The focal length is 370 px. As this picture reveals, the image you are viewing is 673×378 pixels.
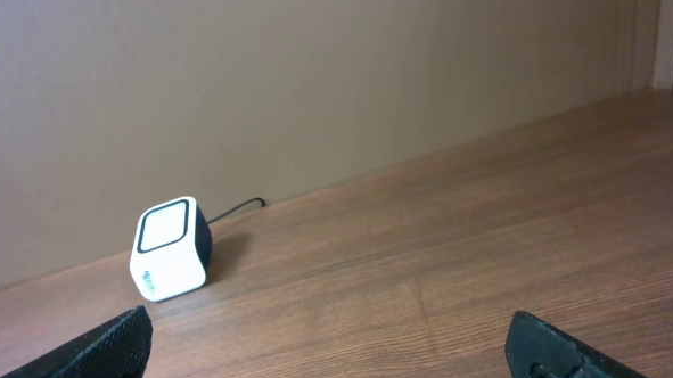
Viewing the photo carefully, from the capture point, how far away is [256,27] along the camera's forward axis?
523mm

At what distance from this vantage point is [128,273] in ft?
1.887

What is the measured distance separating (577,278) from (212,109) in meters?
0.510

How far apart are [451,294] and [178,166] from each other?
18.52 inches

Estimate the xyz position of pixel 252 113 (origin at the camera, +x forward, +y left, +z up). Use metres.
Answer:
(0.574, 0.131, 0.118)

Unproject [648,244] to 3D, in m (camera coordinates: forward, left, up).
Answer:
(0.321, -0.269, -0.048)

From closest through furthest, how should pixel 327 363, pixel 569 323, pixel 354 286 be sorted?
pixel 569 323
pixel 327 363
pixel 354 286

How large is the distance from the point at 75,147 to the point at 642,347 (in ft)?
2.368

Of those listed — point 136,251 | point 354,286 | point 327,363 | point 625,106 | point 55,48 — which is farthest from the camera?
point 625,106

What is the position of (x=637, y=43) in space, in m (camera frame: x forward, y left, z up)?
(0.568, -0.458, 0.221)

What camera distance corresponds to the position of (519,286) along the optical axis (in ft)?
1.055

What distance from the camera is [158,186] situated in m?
0.615

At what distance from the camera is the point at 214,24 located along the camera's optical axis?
1.695 ft

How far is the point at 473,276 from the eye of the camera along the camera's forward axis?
349mm

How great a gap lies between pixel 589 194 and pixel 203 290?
467 mm

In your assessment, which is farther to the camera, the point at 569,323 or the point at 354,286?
the point at 354,286

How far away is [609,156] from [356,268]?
34.1 cm

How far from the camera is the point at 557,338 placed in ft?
0.249

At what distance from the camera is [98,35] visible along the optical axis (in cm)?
51.2

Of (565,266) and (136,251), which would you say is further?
(136,251)

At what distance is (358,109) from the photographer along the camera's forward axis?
1.911 feet

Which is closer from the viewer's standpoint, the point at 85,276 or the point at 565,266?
the point at 565,266

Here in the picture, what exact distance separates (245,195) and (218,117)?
0.455 feet
